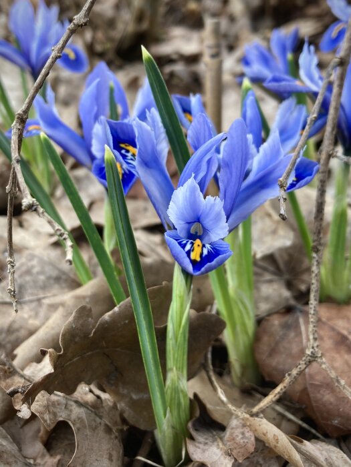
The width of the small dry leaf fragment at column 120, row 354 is 5 cm.
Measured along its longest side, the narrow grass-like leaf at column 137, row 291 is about 11 cm.
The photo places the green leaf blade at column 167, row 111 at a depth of 31 cm.
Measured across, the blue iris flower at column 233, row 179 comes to 6 cm.
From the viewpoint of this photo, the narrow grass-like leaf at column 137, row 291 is 29 cm away.
